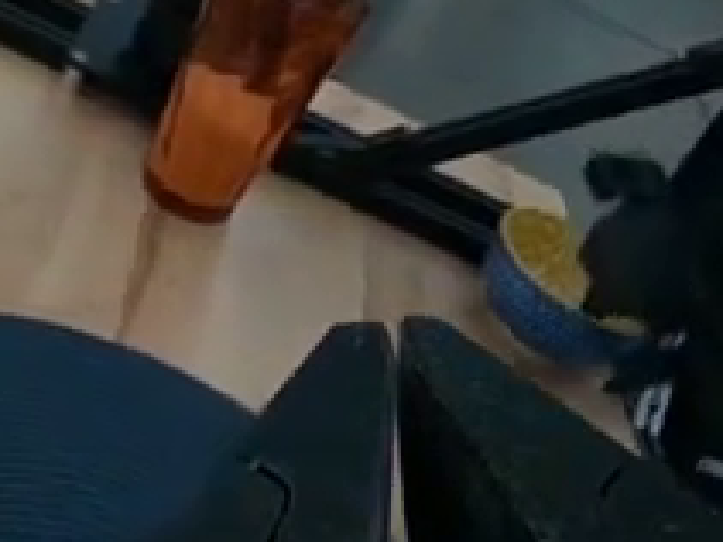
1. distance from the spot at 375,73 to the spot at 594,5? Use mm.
2024
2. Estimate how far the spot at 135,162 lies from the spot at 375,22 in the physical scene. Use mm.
3068
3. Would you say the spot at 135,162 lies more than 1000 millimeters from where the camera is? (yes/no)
no
